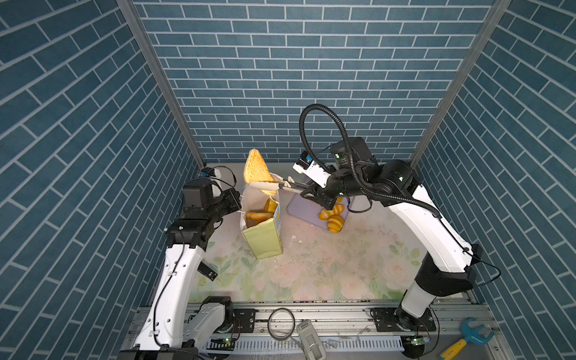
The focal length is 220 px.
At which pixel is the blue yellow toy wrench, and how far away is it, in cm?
(474, 335), 70.5 cm
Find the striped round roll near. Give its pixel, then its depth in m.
(335, 223), 0.951 m
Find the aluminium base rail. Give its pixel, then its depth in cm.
(339, 327), 73.9 cm
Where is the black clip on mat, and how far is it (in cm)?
(203, 268), 84.1 cm
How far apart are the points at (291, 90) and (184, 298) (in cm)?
84.4
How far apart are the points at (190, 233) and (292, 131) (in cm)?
77.2
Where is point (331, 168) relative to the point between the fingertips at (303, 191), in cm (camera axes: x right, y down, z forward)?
7.1, -6.0, -5.8
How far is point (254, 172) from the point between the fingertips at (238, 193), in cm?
14.3
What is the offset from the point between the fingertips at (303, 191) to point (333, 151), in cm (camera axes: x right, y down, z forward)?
5.7, -8.6, -17.1
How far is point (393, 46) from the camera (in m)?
0.82
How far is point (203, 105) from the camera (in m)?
1.01
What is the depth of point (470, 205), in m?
0.86
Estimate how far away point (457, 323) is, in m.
0.76
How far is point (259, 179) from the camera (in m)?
0.65
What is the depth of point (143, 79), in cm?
82.7
